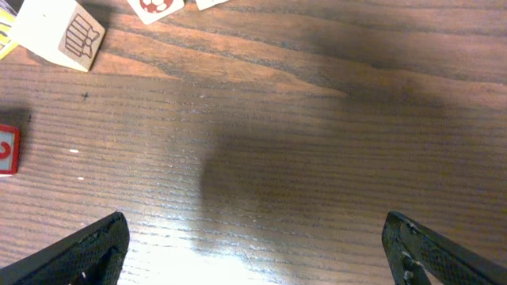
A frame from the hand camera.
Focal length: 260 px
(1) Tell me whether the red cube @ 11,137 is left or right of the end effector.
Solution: Confirmed: left.
